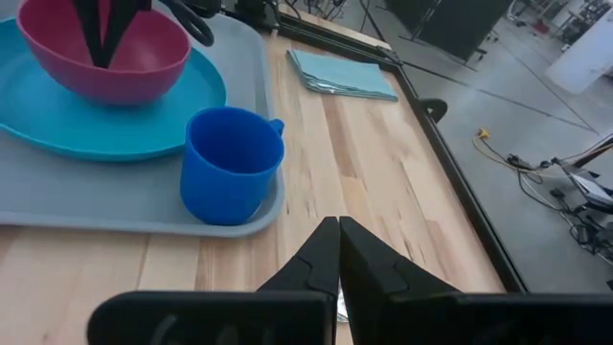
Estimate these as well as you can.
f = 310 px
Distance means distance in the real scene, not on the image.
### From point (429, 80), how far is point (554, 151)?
62.1 in

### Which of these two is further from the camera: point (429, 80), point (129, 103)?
point (429, 80)

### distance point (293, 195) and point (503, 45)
247.3 in

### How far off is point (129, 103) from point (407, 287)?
13.7 in

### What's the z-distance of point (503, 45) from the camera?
206.1 in

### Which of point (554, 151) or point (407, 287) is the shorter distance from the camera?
point (407, 287)

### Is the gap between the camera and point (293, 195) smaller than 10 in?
no

